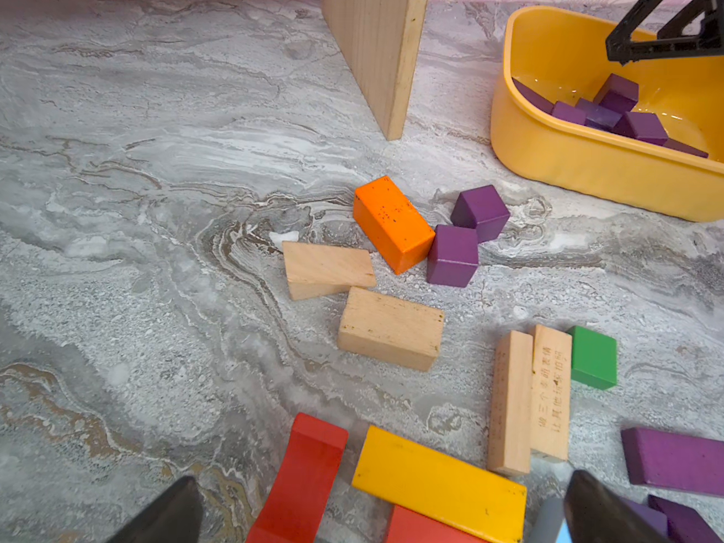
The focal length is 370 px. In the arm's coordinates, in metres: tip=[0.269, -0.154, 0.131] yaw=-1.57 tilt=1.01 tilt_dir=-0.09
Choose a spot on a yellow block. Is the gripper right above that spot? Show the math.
Yellow block: at (409, 474)
Where the gripper would land: (351, 504)
Offset right in the image ≈ 0.029 m
Offset up in the image ≈ 0.013 m
Image right, in the arm's axes = (cos(yaw), sin(yaw)) = (cos(-1.57), sin(-1.57)) = (0.001, -1.000)
Image up, in the arm's axes = (-sin(yaw), cos(yaw)) = (1.000, 0.001)
Move = offset right × image right + offset up × image up = 0.029 × (0.001, -1.000) + 0.013 × (1.000, 0.001) = (0.013, -0.029) m
Goal = tip + move = (0.269, -0.154) + (0.013, -0.029) = (0.282, -0.183) m
Distance to move = √(0.013² + (-0.029)²) = 0.032 m
Lined up (within 0.02 m)? 0.032 ≥ 0.02, so no
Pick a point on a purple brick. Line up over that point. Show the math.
Purple brick: at (674, 461)
Where the gripper would land: (351, 504)
Offset right in the image ≈ 0.187 m
Offset up in the image ≈ 0.021 m
Image right, in the arm's axes = (cos(yaw), sin(yaw)) = (cos(-1.57), sin(-1.57)) = (0.001, -1.000)
Image up, in the arm's axes = (-sin(yaw), cos(yaw)) = (1.000, 0.001)
Move = offset right × image right + offset up × image up = 0.187 × (0.001, -1.000) + 0.021 × (1.000, 0.001) = (0.021, -0.187) m
Goal = tip + move = (0.269, -0.154) + (0.021, -0.187) = (0.290, -0.341) m
Distance to move = √(0.021² + (-0.187)²) = 0.188 m
Lined up before moving (within 0.02 m)? 0.188 ≥ 0.02, so no
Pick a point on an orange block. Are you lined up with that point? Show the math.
Orange block: at (398, 231)
Where the gripper would land: (351, 504)
Offset right in the image ≈ 0.022 m
Offset up in the image ≈ 0.150 m
Image right, in the arm's axes = (cos(yaw), sin(yaw)) = (cos(-1.57), sin(-1.57)) = (0.001, -1.000)
Image up, in the arm's axes = (-sin(yaw), cos(yaw)) = (1.000, 0.001)
Move = offset right × image right + offset up × image up = 0.022 × (0.001, -1.000) + 0.150 × (1.000, 0.001) = (0.150, -0.022) m
Goal = tip + move = (0.269, -0.154) + (0.150, -0.022) = (0.419, -0.176) m
Distance to move = √(0.150² + (-0.022)²) = 0.152 m
Lined up (within 0.02 m)? 0.152 ≥ 0.02, so no
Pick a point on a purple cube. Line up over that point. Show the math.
Purple cube: at (479, 212)
Where the gripper would land: (351, 504)
Offset right in the image ≈ 0.082 m
Offset up in the image ≈ 0.171 m
Image right, in the arm's axes = (cos(yaw), sin(yaw)) = (cos(-1.57), sin(-1.57)) = (0.001, -1.000)
Image up, in the arm's axes = (-sin(yaw), cos(yaw)) = (1.000, 0.001)
Move = offset right × image right + offset up × image up = 0.082 × (0.001, -1.000) + 0.171 × (1.000, 0.001) = (0.171, -0.082) m
Goal = tip + move = (0.269, -0.154) + (0.171, -0.082) = (0.440, -0.236) m
Distance to move = √(0.171² + (-0.082)²) = 0.190 m
Lined up before moving (within 0.02 m)? 0.190 ≥ 0.02, so no
